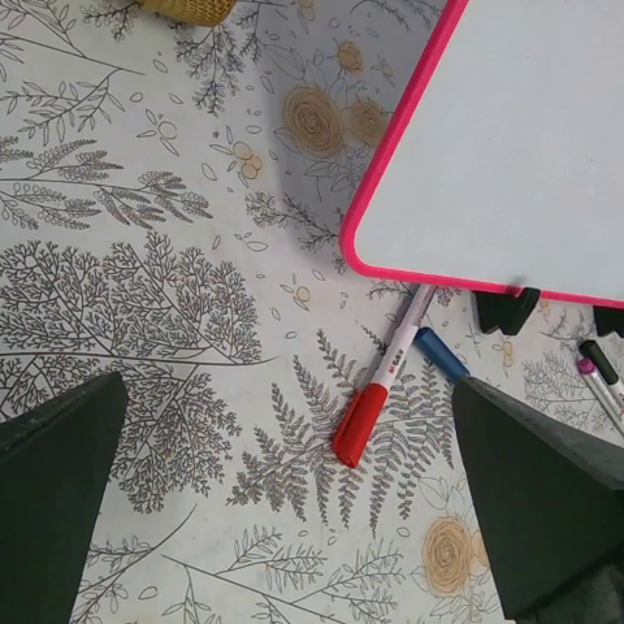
[request] how far do the fingers have to go forward to get to the white marker at 588,369
Measure in centimeters. No need to be exact.
[reply] 15
[request] Question for the scene: gripper goes 7.2 cm ahead in its facing direction — is the red-capped marker at 354,432 still beyond it? Answer yes or no.
[reply] No.
[request] Give the lateral move that would center the gripper on the red-capped marker at 354,432. Measure in centimeters. No need to be exact. Count right as positive.
[reply] +3
[request] how far is the board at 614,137 away from the gripper tips
Measure in centimeters. No need to be exact.
[reply] 24
[request] How far ahead of the fingertips is the blue-capped marker at 427,341, measured along the gripper's pointing direction? Measure in centimeters. No need to be exact.
[reply] 10
